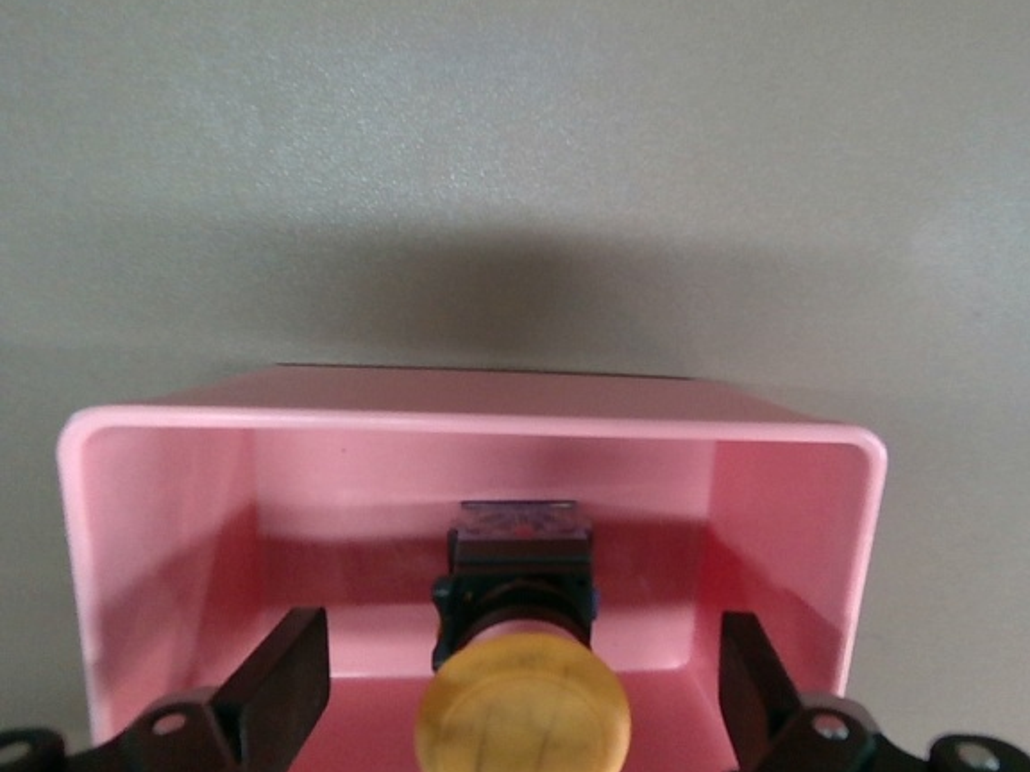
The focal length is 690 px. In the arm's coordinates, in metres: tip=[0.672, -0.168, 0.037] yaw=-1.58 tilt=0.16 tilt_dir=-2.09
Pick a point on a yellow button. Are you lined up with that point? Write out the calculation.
Yellow button: at (523, 717)
Where the gripper would land: (531, 631)
Offset right in the image ~ -0.005 m
Offset up in the image ~ 0.012 m, after correcting for the viewing angle (in raw pixels, the point is below the landing spot)
Image right, in the arm's axes = (cos(yaw), sin(yaw)) = (cos(-1.58), sin(-1.58)) = (-0.009, -1.000)
Image up, in the arm's axes = (-sin(yaw), cos(yaw)) = (1.000, -0.009)
Move = offset right * image right + offset up * image up = -0.005 * (-0.009, -1.000) + 0.012 * (1.000, -0.009) = (0.012, 0.005) m
Goal = tip + move = (0.672, -0.168) + (0.012, 0.005) = (0.684, -0.163) m
Distance to move = sqrt(0.012**2 + 0.005**2) = 0.013 m
Lined up (within 0.02 m)? 0.013 < 0.02, so yes
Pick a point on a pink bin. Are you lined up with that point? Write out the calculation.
Pink bin: at (247, 497)
Where the gripper would land: (531, 631)
Offset right in the image ~ -0.070 m
Offset up in the image ~ 0.027 m
Image right, in the arm's axes = (cos(yaw), sin(yaw)) = (cos(-1.58), sin(-1.58)) = (-0.009, -1.000)
Image up, in the arm's axes = (-sin(yaw), cos(yaw)) = (1.000, -0.009)
Move = offset right * image right + offset up * image up = -0.070 * (-0.009, -1.000) + 0.027 * (1.000, -0.009) = (0.028, 0.070) m
Goal = tip + move = (0.672, -0.168) + (0.028, 0.070) = (0.700, -0.098) m
Distance to move = sqrt(0.028**2 + 0.070**2) = 0.075 m
Lined up (within 0.02 m)? 0.075 >= 0.02, so no
